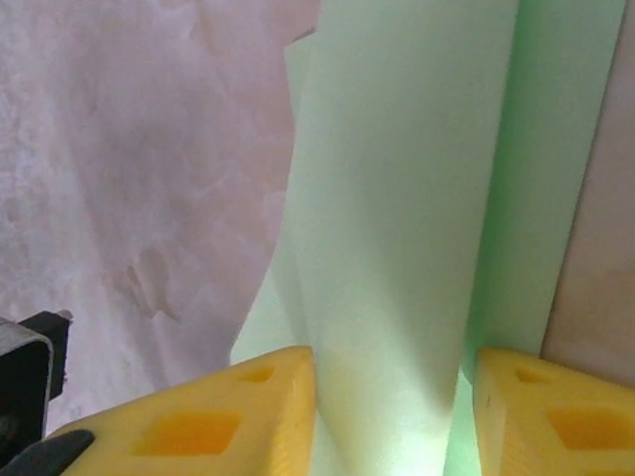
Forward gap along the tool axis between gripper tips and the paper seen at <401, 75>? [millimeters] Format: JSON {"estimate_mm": 15}
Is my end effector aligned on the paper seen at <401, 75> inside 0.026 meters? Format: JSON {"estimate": false}
